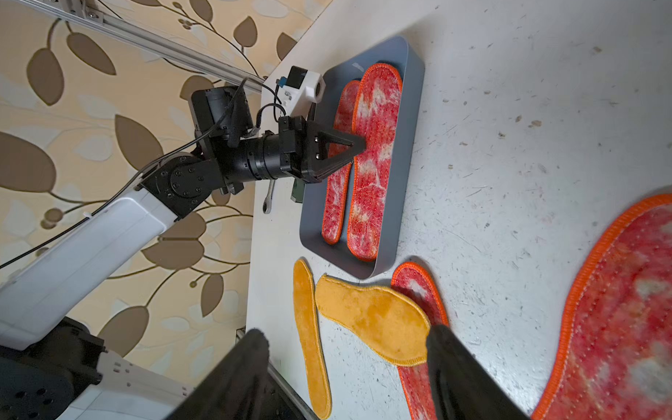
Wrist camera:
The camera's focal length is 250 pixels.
- Find the depth of point (51,158). Tell me briefly.
- Maybe 540 millimetres.
- Farther one, point (400,53) or point (140,284)? Answer in a sentence.
- Point (140,284) is the farther one.
- What's the range from the camera to point (476,314)? Tell me briefly.
- Looks like 225 millimetres.
- Camera distance of point (77,369)? Tell me briefly.
- Estimated at 285 millimetres.
- How far apart are point (400,53) and point (77,369) in real space, point to point? Tell me briefly.
- Around 501 millimetres, point to point.
